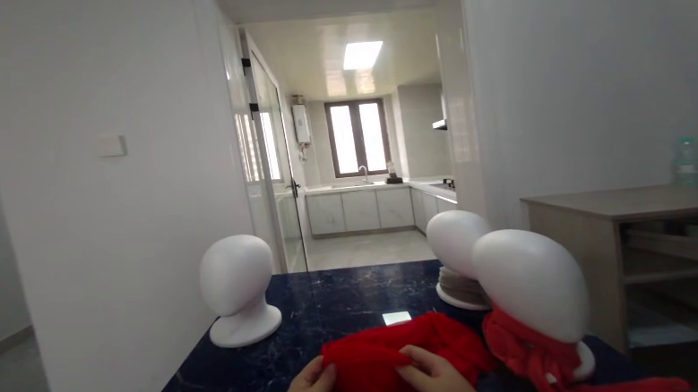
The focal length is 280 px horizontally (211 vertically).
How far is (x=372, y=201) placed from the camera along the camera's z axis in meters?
3.838

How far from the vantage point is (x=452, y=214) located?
0.762 m

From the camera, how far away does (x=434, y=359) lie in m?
0.444

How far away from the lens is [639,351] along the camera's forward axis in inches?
34.38

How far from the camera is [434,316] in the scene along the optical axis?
0.666 m

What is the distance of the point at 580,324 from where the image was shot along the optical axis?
472 mm

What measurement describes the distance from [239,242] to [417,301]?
505 mm

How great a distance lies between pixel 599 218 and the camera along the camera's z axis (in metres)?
0.777

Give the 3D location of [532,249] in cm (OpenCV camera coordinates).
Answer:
(30.7, 11.7, 50.0)

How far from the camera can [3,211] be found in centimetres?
99.7

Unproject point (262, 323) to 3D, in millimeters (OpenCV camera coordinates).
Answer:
(-203, 388, 693)

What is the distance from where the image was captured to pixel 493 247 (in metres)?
0.538

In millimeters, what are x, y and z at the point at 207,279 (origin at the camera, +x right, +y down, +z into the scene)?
(-316, 242, 647)

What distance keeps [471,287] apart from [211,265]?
609 millimetres
